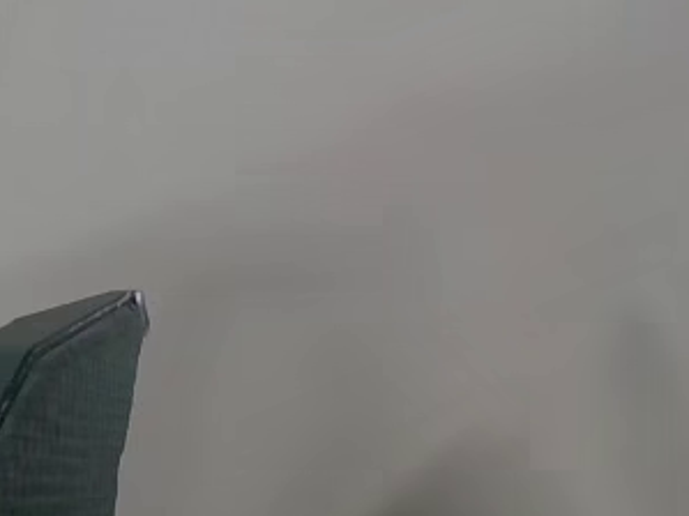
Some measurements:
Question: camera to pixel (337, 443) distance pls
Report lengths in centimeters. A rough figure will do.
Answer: 13 cm.

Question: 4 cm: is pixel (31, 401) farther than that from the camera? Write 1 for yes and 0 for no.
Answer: 1

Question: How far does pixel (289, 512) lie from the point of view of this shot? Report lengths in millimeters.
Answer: 124 mm.

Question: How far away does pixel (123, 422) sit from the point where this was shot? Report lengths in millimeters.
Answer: 94 mm.

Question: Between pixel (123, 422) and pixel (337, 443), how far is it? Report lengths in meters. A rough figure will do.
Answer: 0.05 m.

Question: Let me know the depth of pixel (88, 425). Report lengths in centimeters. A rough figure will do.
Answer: 8 cm.

